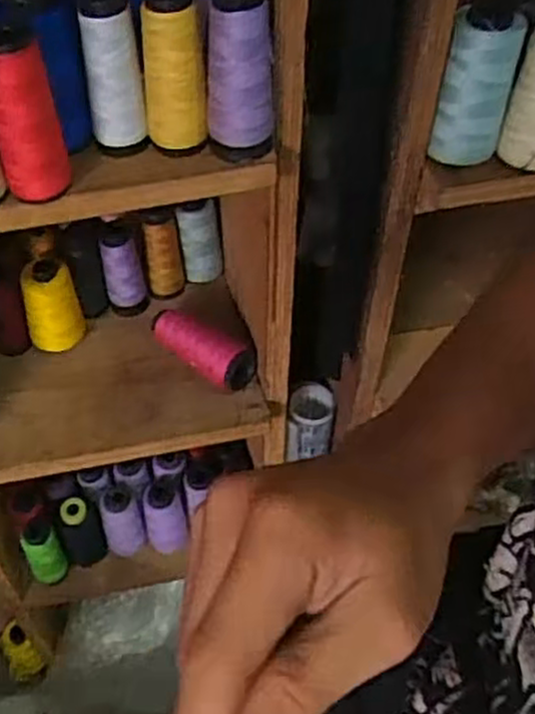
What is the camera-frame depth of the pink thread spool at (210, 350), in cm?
79.5
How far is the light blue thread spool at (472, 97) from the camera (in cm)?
53.7
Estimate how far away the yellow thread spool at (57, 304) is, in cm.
81.6
